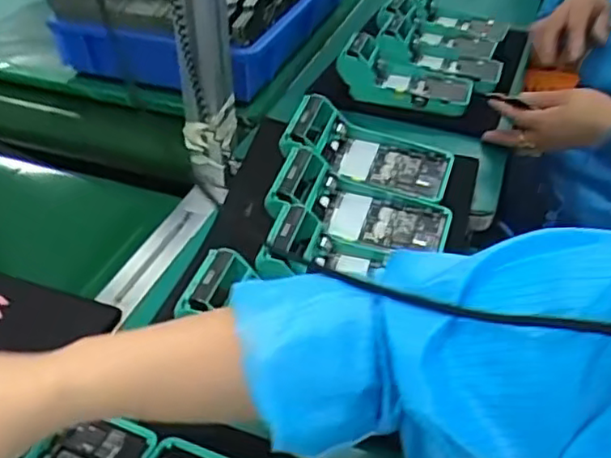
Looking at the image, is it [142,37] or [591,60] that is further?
[142,37]

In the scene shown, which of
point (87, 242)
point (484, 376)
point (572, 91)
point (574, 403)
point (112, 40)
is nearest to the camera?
point (574, 403)

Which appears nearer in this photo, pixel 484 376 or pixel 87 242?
pixel 484 376

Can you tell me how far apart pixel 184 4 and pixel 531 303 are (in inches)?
16.82

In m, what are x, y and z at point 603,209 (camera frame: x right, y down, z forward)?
(0.351, -0.023, 0.745)

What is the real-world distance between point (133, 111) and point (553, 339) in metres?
0.619

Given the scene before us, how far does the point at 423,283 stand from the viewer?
1.144ft

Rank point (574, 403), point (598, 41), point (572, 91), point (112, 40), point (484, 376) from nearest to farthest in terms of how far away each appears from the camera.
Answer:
1. point (574, 403)
2. point (484, 376)
3. point (572, 91)
4. point (598, 41)
5. point (112, 40)

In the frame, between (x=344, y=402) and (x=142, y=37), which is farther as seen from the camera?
(x=142, y=37)

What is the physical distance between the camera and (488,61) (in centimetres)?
79.6

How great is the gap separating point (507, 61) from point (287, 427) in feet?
1.947

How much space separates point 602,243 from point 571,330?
7.3cm

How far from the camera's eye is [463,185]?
2.032 ft

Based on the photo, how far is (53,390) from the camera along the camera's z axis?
0.354 m

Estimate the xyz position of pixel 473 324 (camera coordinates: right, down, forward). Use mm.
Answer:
(85, 48, 320)

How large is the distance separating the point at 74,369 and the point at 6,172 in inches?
24.52

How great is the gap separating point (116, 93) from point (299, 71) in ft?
0.754

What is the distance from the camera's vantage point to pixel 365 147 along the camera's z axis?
2.209 ft

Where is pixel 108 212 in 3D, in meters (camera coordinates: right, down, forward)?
(-0.287, -0.024, 0.943)

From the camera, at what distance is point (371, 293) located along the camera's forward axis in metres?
0.365

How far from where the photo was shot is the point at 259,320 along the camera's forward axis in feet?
1.187

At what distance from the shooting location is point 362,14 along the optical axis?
881 millimetres

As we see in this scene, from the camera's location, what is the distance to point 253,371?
35.0 centimetres
